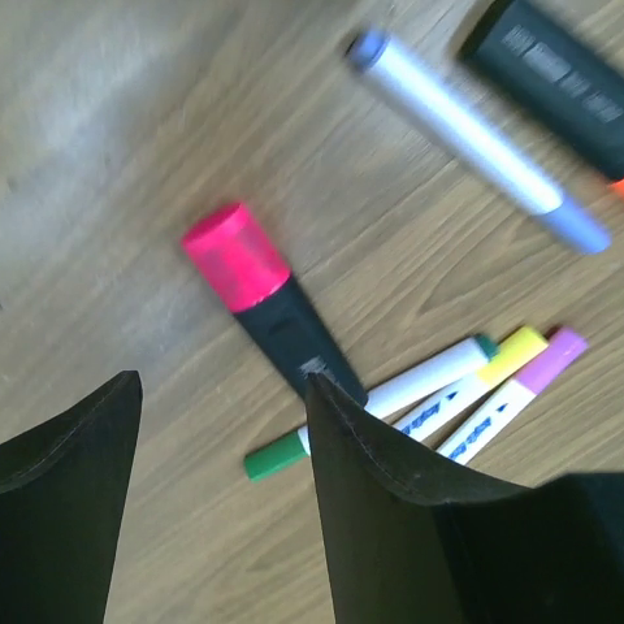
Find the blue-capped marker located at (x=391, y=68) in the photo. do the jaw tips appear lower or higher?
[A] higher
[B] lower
B
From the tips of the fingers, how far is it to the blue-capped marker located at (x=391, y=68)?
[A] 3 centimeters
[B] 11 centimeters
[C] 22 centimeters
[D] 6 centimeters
B
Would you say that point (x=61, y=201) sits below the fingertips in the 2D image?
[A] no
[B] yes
A
